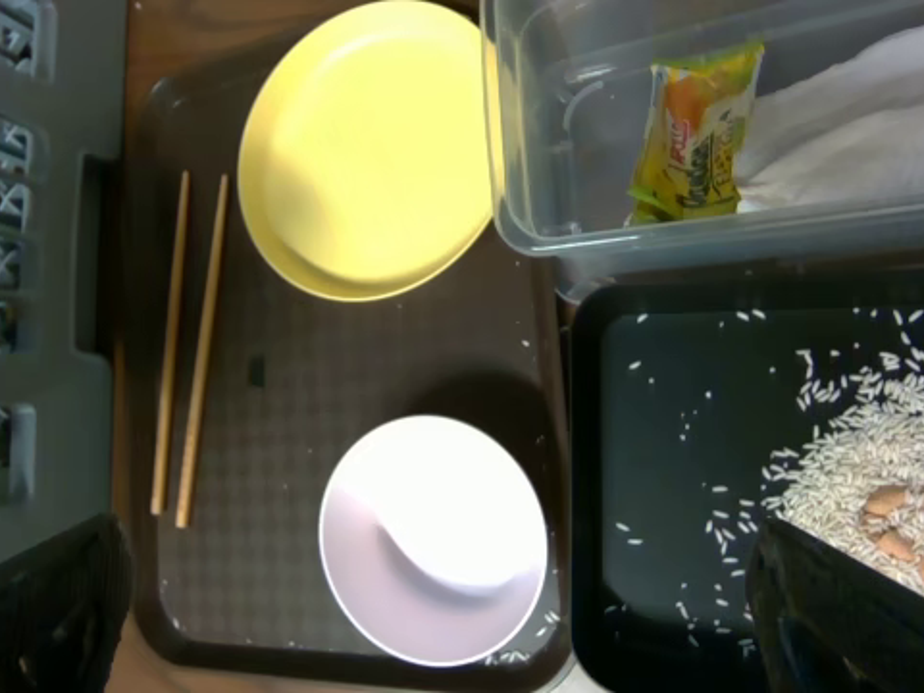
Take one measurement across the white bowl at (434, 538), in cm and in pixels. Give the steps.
True span ≈ 12.0 cm
Opposite edges: (320, 540), (545, 540)
Span in the image = 545 - 320 = 225 px
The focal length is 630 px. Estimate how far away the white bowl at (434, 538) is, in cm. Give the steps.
Distance from the camera = focal length · true span / span in the image = 630 · 12.0 / 225 = 33.6 cm
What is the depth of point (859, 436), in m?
0.283
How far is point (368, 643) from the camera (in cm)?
35.9
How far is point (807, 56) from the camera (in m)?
0.293
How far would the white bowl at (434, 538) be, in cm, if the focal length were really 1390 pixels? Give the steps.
Distance from the camera = focal length · true span / span in the image = 1390 · 12.0 / 225 = 74.1 cm
